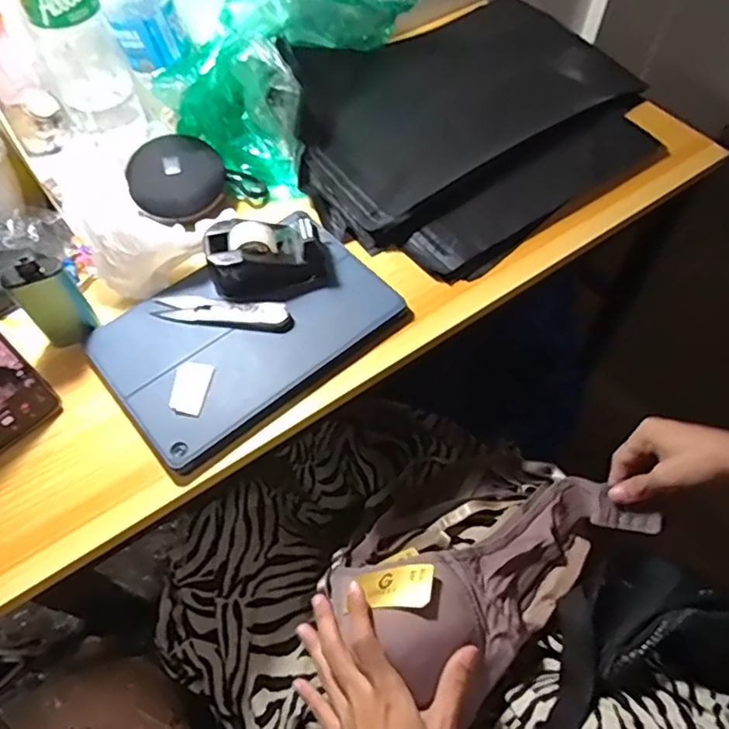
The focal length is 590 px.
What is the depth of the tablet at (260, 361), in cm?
51.4
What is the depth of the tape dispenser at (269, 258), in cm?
51.5
